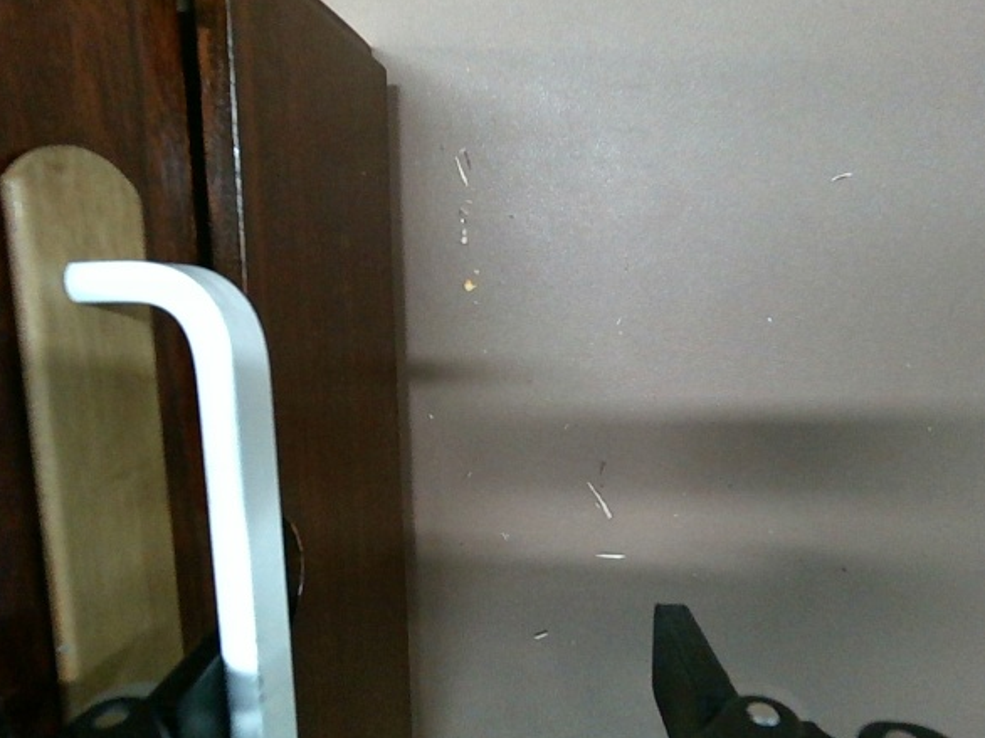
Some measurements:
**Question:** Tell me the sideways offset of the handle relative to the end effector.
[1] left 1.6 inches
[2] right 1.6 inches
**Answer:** [1]

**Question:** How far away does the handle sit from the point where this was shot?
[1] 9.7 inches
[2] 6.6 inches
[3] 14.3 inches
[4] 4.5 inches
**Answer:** [4]

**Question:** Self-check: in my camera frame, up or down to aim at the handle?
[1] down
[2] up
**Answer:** [2]

